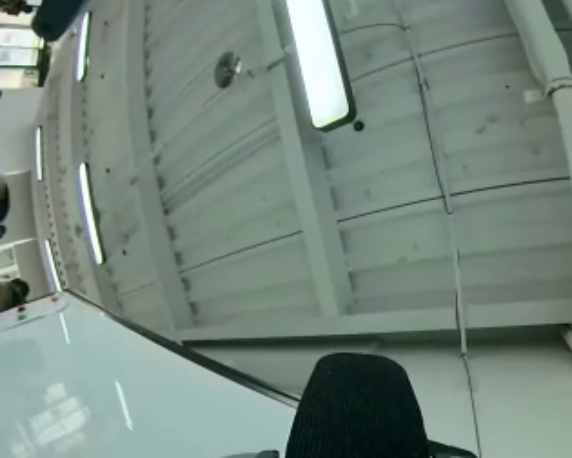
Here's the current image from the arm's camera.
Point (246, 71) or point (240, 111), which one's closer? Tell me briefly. Going with point (246, 71).
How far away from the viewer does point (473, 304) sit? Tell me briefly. Roughly 3.3 feet.
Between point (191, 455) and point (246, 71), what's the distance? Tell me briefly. About 5.9 feet.
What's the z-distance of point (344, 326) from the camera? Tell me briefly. It's about 4.5 feet away.
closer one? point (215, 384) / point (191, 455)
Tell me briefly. Point (191, 455), it seems.
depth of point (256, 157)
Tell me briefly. Roughly 6.5 feet from the viewpoint.
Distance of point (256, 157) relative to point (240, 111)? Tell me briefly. I'd say 1.2 feet.
